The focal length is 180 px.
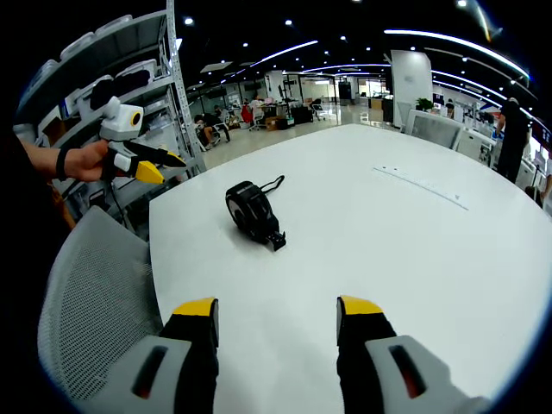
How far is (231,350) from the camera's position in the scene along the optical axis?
158 millimetres

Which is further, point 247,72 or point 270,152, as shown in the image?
point 247,72

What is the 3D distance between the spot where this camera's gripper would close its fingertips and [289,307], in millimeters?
89

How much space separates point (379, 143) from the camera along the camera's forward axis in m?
0.637

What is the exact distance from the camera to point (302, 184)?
0.431 metres

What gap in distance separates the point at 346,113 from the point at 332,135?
187.93 inches

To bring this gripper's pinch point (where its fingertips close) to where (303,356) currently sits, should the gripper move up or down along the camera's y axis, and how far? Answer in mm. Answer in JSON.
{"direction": "down", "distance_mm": 88}

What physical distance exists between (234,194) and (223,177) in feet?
0.989

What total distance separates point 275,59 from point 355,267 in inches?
263.48

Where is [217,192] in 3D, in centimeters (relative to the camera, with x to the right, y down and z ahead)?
(-16.4, -5.4, 46.7)

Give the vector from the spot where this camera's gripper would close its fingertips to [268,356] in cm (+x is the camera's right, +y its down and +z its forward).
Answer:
(-1.5, 9.1, 2.5)

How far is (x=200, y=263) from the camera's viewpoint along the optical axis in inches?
10.76

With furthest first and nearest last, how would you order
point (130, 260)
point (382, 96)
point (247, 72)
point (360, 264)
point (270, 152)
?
point (247, 72) → point (382, 96) → point (270, 152) → point (130, 260) → point (360, 264)

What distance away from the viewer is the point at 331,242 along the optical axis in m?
0.271

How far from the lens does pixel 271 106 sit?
13.693 feet

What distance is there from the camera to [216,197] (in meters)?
0.444

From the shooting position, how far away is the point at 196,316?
0.079 m

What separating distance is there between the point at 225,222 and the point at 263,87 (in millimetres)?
6577

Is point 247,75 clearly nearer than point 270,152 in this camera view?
No

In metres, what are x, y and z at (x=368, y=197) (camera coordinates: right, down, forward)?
(0.188, -0.032, 0.349)

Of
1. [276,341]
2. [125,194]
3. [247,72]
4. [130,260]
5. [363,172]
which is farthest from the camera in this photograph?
[247,72]

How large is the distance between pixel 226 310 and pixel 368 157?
22.49 inches

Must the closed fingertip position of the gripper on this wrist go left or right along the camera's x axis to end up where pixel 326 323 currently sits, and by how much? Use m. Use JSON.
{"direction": "right", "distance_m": 0.049}

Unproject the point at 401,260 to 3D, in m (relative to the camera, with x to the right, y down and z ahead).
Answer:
(0.179, 0.068, 0.217)

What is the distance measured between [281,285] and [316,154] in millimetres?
480

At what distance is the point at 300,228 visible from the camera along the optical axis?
0.308 m

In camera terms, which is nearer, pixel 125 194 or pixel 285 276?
pixel 285 276
